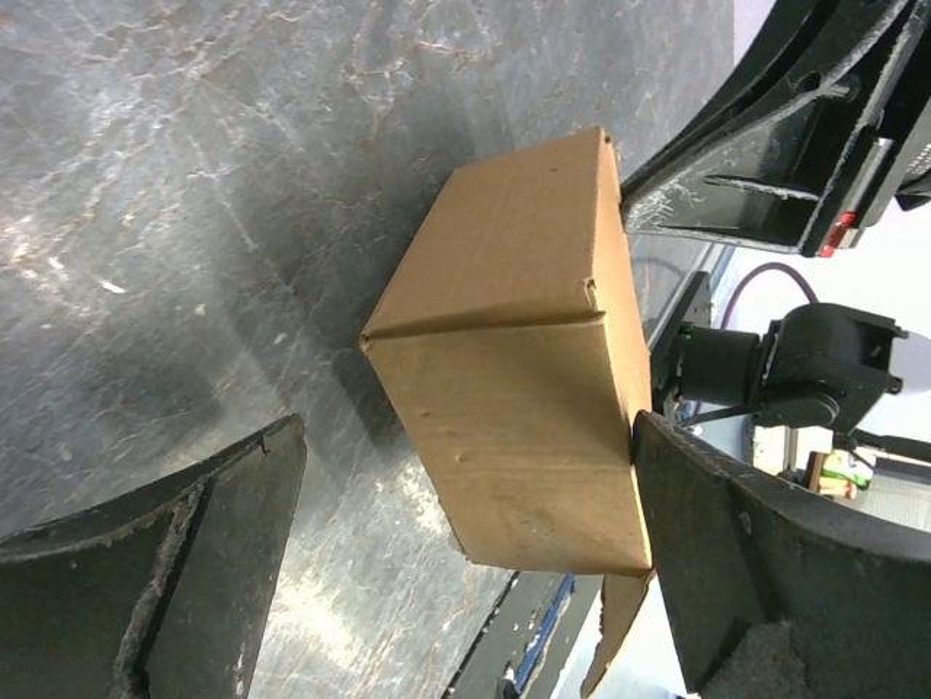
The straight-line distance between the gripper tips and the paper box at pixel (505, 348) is 2.6 cm.
